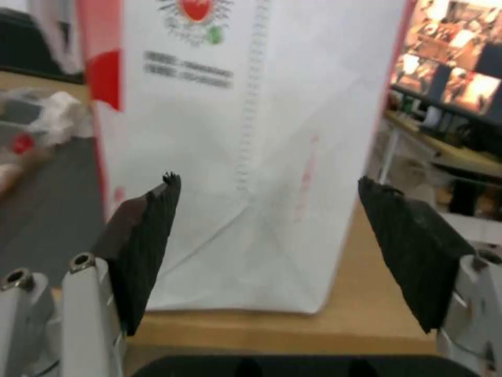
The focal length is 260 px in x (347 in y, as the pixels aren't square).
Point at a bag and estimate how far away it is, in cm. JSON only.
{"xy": [255, 98], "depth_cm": 18.8}
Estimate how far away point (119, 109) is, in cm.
18.3
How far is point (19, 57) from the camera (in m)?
0.598
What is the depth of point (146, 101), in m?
0.181
